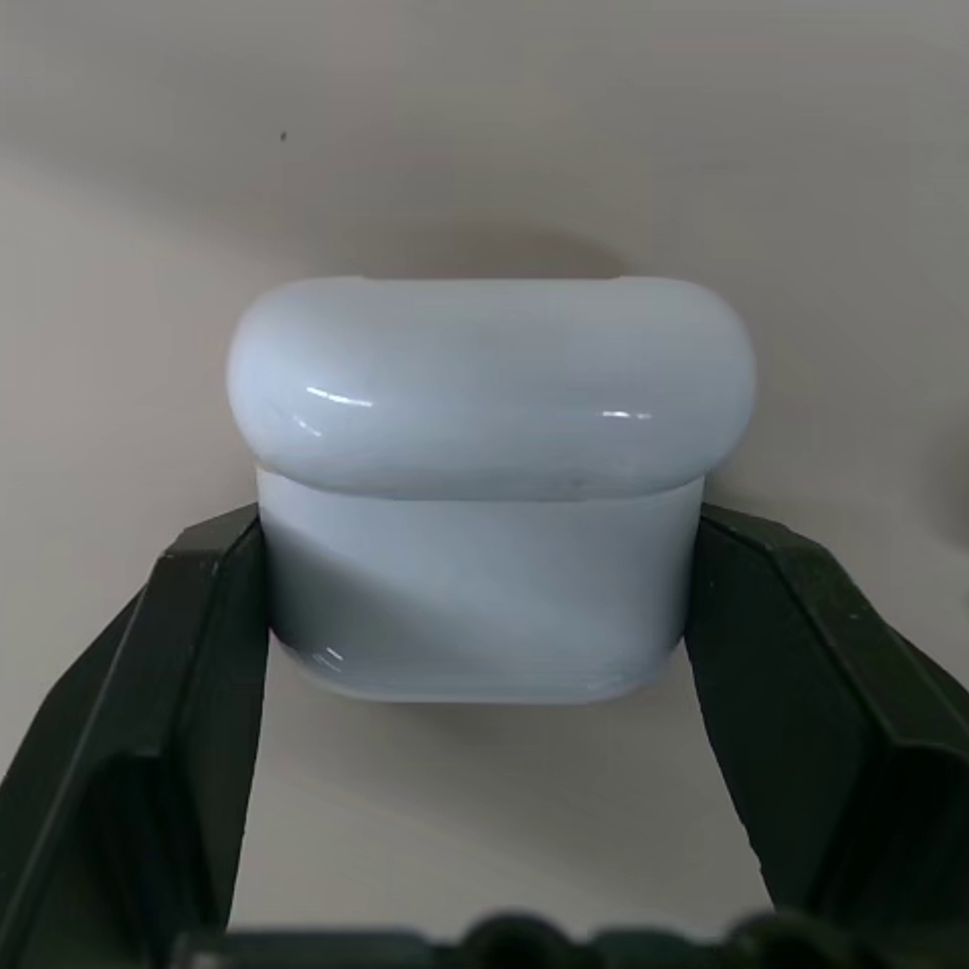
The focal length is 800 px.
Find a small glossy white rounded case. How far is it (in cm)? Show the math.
Location: (491, 495)
Edges: (260, 492), (704, 489)
Size in the image = √((704 - 260)² + (492 - 489)²) = 444 px
Actual size ≈ 4.7 cm
Distance = focal length × actual size / size in the image = 800 × 4.7 / 444 = 8.5 cm
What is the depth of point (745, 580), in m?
0.079
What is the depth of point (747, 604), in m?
0.078
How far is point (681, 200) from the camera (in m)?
0.085
